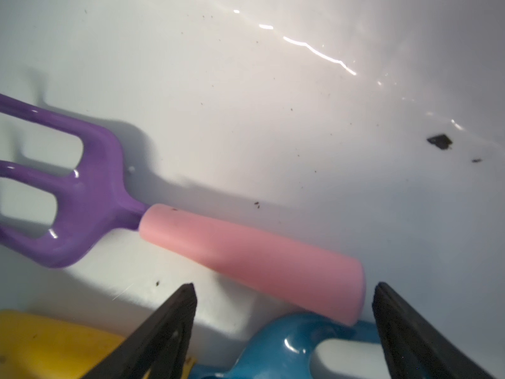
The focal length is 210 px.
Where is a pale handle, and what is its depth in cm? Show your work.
Pixel: (283, 270)
Edge pixels: (145, 213), (364, 296)
Size in pixels = √((364 - 145)² + (296 - 213)²) = 234 px
Physical size ≈ 10.2 cm
Depth = focal length · physical size / size in pixels = 210 · 10.2 / 234 = 9.2 cm
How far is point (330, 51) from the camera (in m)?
0.116
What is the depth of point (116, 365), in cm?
6.1
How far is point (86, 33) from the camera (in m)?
0.126
